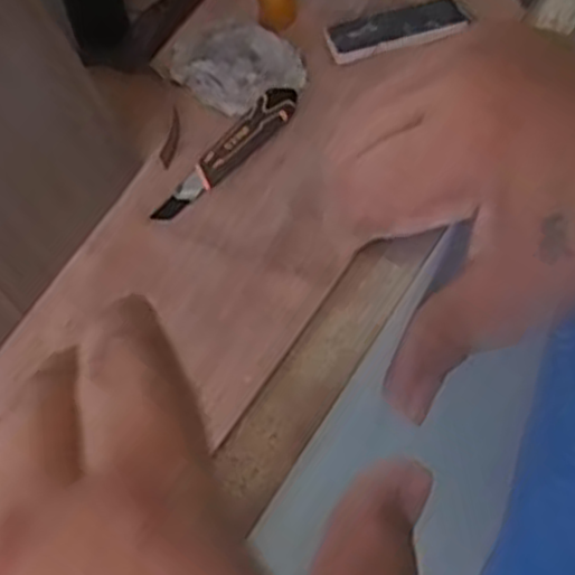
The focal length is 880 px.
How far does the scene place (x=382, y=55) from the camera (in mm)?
1112

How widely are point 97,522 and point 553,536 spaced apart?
1.388 meters

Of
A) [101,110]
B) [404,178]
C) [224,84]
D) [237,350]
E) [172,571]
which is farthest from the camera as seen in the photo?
[224,84]

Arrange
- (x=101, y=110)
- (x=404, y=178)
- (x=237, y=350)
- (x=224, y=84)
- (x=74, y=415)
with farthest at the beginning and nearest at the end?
(x=224, y=84)
(x=101, y=110)
(x=237, y=350)
(x=404, y=178)
(x=74, y=415)

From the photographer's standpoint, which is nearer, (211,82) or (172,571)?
(172,571)

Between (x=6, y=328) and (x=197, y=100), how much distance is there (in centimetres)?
38.0

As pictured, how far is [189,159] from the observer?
3.431 ft

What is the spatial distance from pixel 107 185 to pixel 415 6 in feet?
1.616

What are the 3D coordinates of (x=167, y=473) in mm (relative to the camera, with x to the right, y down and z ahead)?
(-20, 31, 151)

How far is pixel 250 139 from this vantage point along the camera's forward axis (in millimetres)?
1037

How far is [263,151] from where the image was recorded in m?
1.043

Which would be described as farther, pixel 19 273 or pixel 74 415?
pixel 19 273

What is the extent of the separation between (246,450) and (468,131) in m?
0.102

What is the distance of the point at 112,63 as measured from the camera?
1154 millimetres

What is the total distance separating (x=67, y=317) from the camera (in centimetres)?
93.2

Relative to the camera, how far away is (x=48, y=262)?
0.952m

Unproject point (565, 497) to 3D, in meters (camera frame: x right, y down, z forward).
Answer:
(0.439, 0.330, 1.422)

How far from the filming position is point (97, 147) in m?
0.992

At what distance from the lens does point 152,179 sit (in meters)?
1.035

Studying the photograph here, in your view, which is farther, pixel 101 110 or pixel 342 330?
pixel 101 110

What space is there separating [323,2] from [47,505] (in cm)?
120.5

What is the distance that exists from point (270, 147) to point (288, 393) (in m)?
0.829

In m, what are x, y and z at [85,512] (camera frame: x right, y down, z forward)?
(-0.032, 0.036, 0.144)
